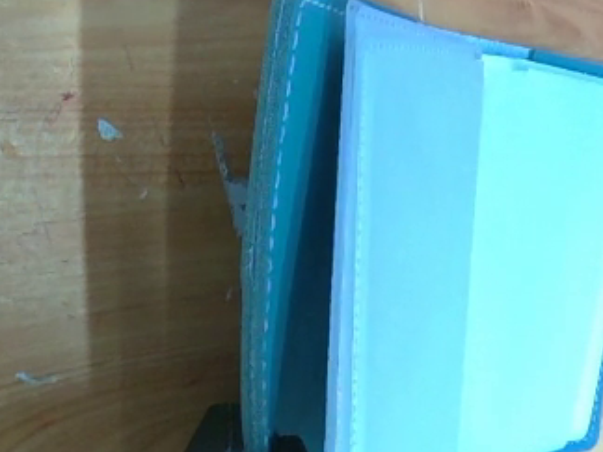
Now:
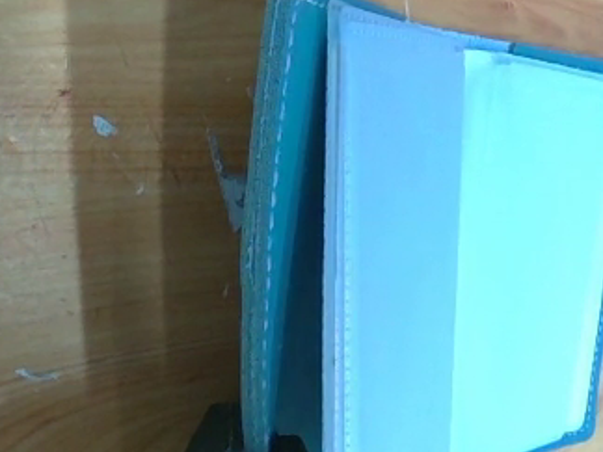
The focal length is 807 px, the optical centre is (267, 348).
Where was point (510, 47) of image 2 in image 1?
[530, 53]
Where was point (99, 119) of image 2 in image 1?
[103, 123]
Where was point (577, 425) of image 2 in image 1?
[581, 434]
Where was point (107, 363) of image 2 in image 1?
[107, 367]
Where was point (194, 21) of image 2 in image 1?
[202, 23]
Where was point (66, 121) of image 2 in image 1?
[69, 125]
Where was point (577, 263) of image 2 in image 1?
[587, 267]
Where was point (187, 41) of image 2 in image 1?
[194, 44]
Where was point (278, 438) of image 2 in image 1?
on the gripper
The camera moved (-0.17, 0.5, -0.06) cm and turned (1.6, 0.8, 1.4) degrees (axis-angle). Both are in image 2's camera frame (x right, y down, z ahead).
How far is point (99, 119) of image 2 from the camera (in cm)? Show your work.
In image 1: (103, 123)
Lens distortion: small
Corrected for the turn = (103, 123) rotated by (-1.6, -0.8, -1.4) degrees = (87, 151)
Disparity in y = 151 − 119 = 32 px
Pixels from centre = 151 − 348 = -197 px
Depth = (focal length × move down − pixels from centre × move ahead) ÷ disparity = (807 × 0.5 − (-197) × (-0.06)) ÷ 32 = (403.5 − 11.82) ÷ 32 = 391.68 ÷ 32 = 12.2 cm
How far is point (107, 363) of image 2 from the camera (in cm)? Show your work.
In image 1: (107, 367)
Lens distortion: small
Corrected for the turn = (107, 367) rotated by (-1.6, -0.8, -1.4) degrees = (96, 394)
Disparity in y = 394 − 363 = 31 px
Pixels from centre = 394 − 348 = 46 px
Depth = (focal length × move down − pixels from centre × move ahead) ÷ disparity = (807 × 0.5 − 46 × (-0.06)) ÷ 31 = (403.5 − (-2.76)) ÷ 31 = 406.26 ÷ 31 = 13.1 cm
